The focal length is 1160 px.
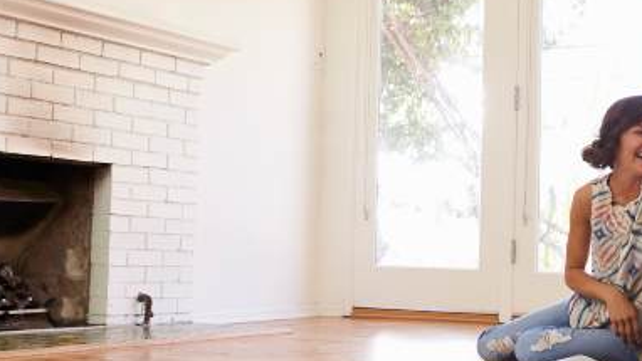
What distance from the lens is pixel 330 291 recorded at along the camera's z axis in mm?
6484

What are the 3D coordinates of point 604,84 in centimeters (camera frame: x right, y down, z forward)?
(144, -49, 578)

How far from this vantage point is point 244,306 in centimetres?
596

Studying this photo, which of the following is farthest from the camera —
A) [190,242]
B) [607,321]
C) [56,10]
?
[190,242]

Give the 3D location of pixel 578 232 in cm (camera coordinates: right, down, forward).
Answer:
(78, 16, 345)

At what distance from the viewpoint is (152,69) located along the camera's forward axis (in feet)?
17.1

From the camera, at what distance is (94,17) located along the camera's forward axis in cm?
474

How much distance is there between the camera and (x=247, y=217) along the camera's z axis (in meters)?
6.01

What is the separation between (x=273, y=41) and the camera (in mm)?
6186

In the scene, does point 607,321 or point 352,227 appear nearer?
point 607,321

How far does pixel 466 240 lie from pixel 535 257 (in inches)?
16.5

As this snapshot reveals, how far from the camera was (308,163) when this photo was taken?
21.2 feet

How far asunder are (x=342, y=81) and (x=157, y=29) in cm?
170

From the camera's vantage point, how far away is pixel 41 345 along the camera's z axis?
13.2 ft

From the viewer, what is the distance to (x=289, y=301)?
6299 millimetres

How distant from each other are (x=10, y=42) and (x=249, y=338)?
58.6 inches

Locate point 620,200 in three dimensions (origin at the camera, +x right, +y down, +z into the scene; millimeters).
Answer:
(879, 60, 3338)

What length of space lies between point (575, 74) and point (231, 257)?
199 cm

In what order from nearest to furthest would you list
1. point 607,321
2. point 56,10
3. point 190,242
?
1. point 607,321
2. point 56,10
3. point 190,242

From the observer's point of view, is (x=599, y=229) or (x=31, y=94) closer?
(x=599, y=229)

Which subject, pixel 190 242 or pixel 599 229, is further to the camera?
pixel 190 242

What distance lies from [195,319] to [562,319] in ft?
8.01

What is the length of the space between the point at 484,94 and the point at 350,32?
0.91 meters
